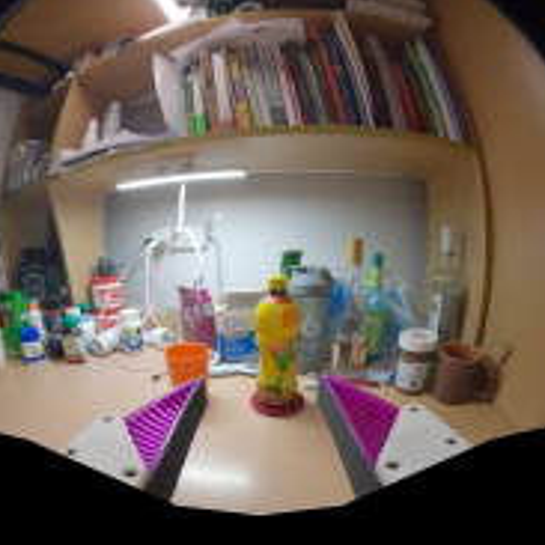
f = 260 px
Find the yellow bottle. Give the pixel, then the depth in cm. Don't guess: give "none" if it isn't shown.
278,343, 36.3cm

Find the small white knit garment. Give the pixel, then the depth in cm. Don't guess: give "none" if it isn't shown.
none

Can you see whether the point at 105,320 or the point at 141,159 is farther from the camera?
the point at 105,320

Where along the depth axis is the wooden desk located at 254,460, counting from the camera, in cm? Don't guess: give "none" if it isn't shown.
26.6cm

